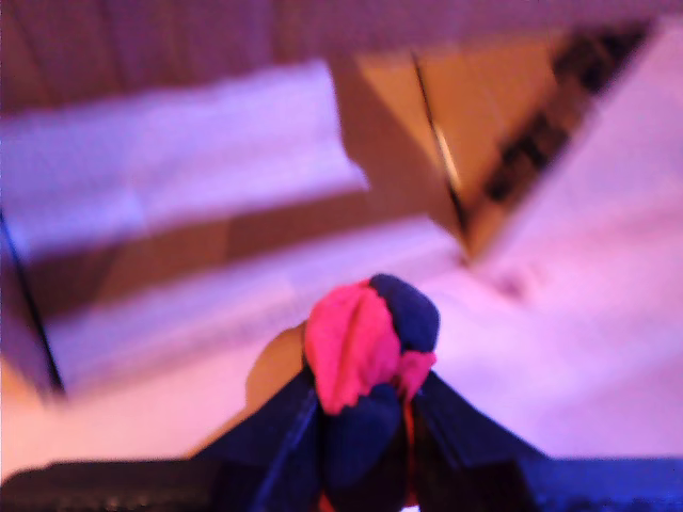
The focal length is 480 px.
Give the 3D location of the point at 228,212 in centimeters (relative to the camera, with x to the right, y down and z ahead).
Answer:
(-3.5, -1.4, 14.7)

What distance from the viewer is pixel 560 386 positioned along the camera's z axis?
0.161m

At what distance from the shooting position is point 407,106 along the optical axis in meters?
0.167

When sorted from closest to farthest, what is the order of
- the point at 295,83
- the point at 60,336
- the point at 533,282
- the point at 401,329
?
the point at 401,329, the point at 60,336, the point at 295,83, the point at 533,282

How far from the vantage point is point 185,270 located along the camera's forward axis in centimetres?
14.3

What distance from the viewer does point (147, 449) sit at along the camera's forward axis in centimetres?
13.4

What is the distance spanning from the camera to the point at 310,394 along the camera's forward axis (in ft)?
0.333

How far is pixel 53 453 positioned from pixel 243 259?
0.073 m

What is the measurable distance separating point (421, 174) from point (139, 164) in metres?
0.091

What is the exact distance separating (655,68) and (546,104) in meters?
0.205

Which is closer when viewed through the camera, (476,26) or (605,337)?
(476,26)

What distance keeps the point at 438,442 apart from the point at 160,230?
98 millimetres

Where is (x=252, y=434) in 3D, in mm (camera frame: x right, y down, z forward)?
(-16, 31, 85)

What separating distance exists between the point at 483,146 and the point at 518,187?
1.7 cm

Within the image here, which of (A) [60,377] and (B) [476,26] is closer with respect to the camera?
(B) [476,26]

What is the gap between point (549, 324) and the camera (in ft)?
0.568

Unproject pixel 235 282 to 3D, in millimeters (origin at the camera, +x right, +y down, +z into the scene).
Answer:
(-34, 7, 148)

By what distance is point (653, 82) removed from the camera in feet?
0.876

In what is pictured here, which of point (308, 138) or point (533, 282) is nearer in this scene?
point (308, 138)

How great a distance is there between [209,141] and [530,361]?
0.415ft

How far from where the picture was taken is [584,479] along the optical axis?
0.176 ft

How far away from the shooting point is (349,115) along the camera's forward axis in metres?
0.160

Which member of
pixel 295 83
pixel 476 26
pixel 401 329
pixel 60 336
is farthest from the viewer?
pixel 295 83
